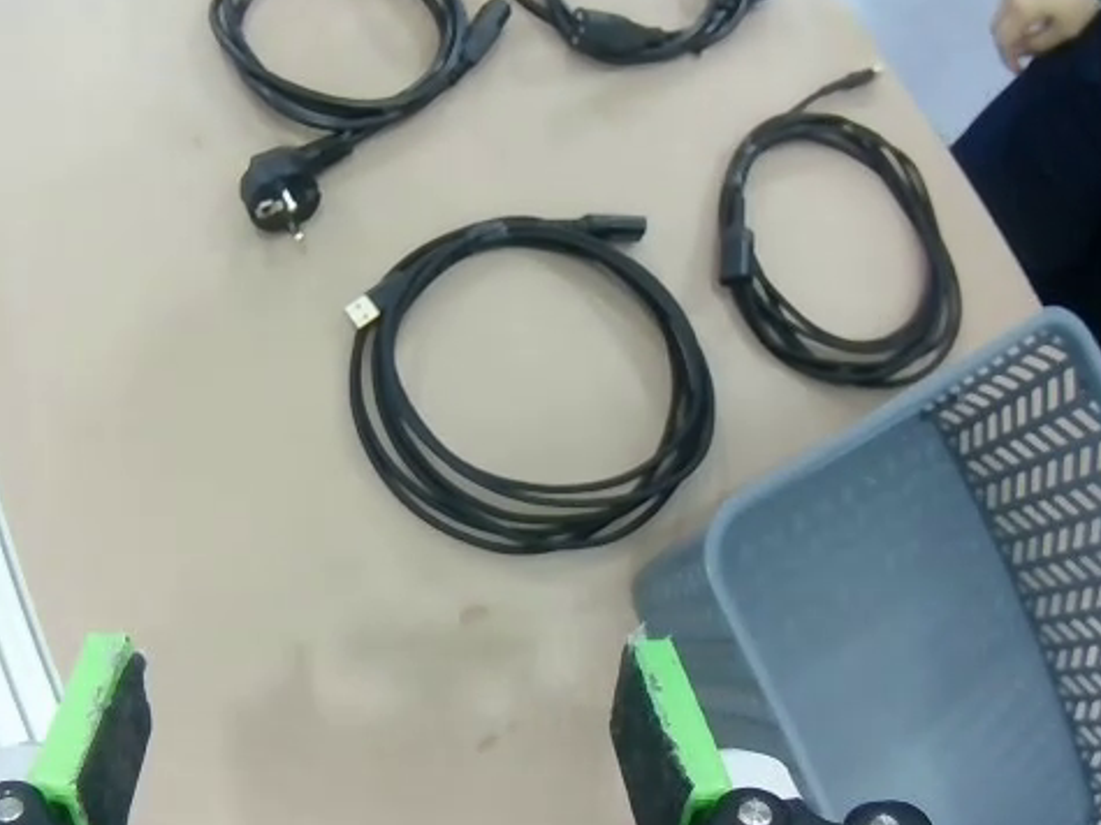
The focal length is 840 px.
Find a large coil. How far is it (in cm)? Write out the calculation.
Position in the image: (531, 383)
Opposite edges: (455, 230), (599, 544)
Apparent size = sqrt((599 - 455)^2 + (544 - 230)^2) = 345 px
True size: about 16.7 cm
Depth = focal length * true size / apparent size = 840 * 16.7 / 345 = 40.7 cm
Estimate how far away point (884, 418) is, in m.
0.280
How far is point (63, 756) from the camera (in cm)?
8.8
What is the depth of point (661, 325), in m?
0.415
